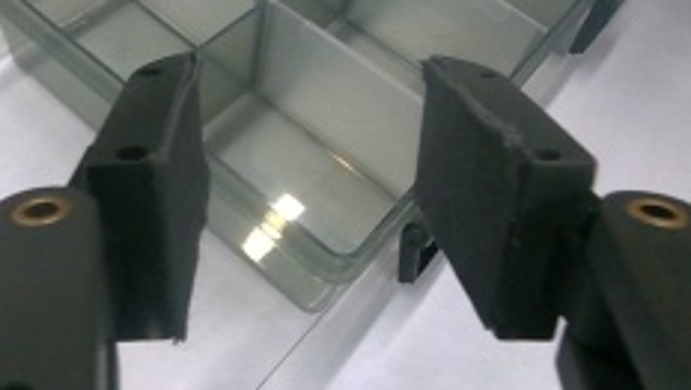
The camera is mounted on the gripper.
Which lies at a shorter distance from the camera: the point at (183, 177) or the point at (409, 153)? Comparing the point at (183, 177) with the point at (409, 153), the nearer to the camera is the point at (183, 177).
Which lies at a shorter distance from the camera: the point at (93, 314) or the point at (305, 141)? Comparing the point at (93, 314) with the point at (305, 141), the nearer to the camera is the point at (93, 314).
Which lies at a shorter distance from the camera: the point at (263, 34) or the point at (174, 192)? Comparing the point at (263, 34) with the point at (174, 192), the nearer to the camera is the point at (174, 192).
